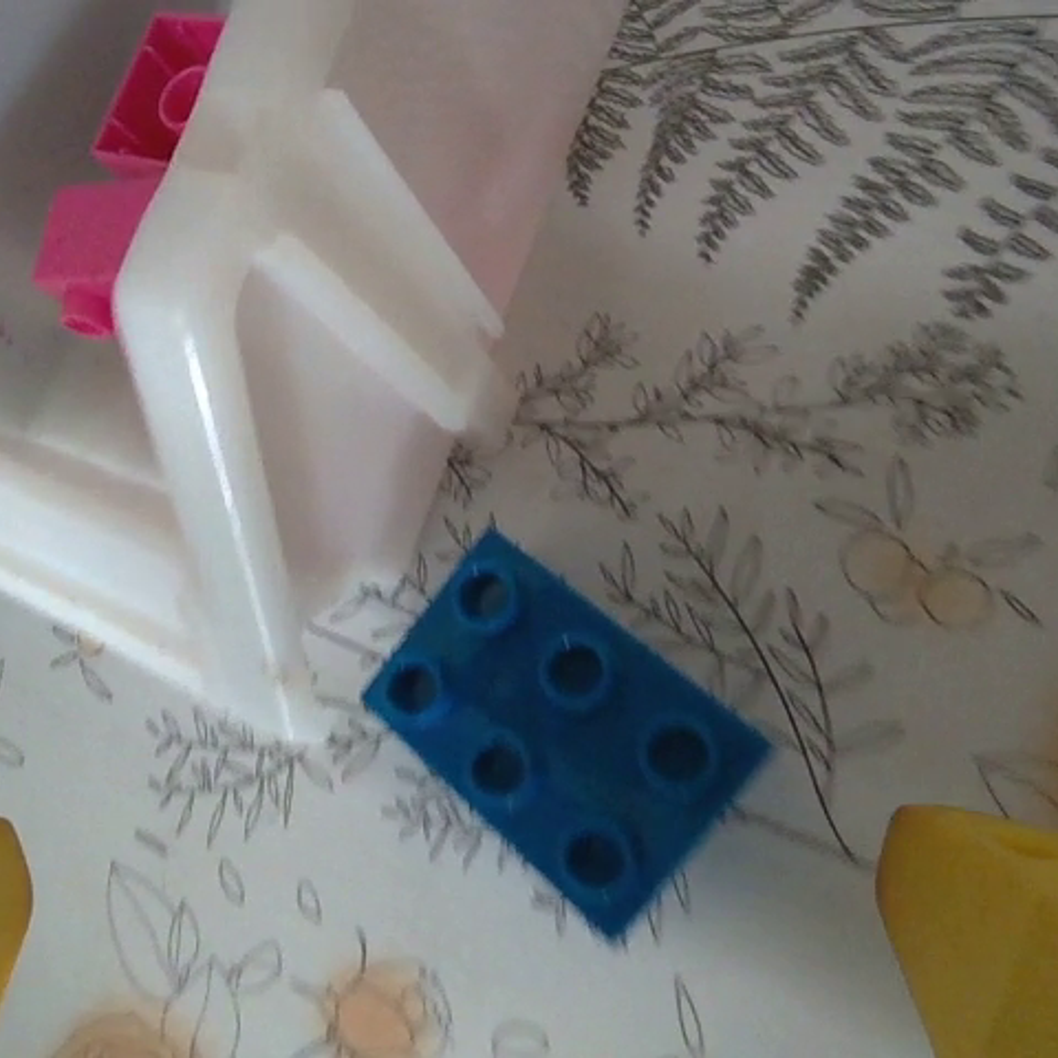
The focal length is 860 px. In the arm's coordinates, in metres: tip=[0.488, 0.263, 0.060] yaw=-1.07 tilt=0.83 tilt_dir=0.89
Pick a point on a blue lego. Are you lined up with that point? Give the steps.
Blue lego: pixel (600, 761)
Going straight down, the gripper lands at: (508, 847)
Gap right in the picture ≈ 0.012 m
Gap up in the picture ≈ 0.010 m
Picture right, in the arm's axes = (cos(yaw), sin(yaw)) = (cos(-1.07), sin(-1.07)) = (0.480, -0.877)
Picture up, in the arm's axes = (-sin(yaw), cos(yaw)) = (0.877, 0.480)
Move = gap right * picture right + gap up * picture up = 0.012 * (0.480, -0.877) + 0.010 * (0.877, 0.480) = (0.015, -0.006) m
New position = tip + move = (0.488, 0.263) + (0.015, -0.006) = (0.503, 0.257) m
Distance to move = sqrt(0.015^2 + (-0.006)^2) = 0.016 m
Lined up (within 0.02 m)? 0.016 < 0.02, so yes
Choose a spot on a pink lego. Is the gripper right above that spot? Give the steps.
Pink lego: pixel (91, 225)
Going straight down, the gripper lands at: (508, 847)
Gap right in the picture ≈ -0.066 m
Gap up in the picture ≈ 0.102 m
Picture right, in the arm's axes = (cos(yaw), sin(yaw)) = (cos(-1.07), sin(-1.07)) = (0.480, -0.877)
Picture up, in the arm's axes = (-sin(yaw), cos(yaw)) = (0.877, 0.480)
Move = gap right * picture right + gap up * picture up = -0.066 * (0.480, -0.877) + 0.102 * (0.877, 0.480) = (0.058, 0.107) m
New position = tip + move = (0.488, 0.263) + (0.058, 0.107) = (0.546, 0.370) m
Distance to move = sqrt(0.058^2 + 0.107^2) = 0.122 m
Lined up (within 0.02 m)? 0.122 >= 0.02, so no
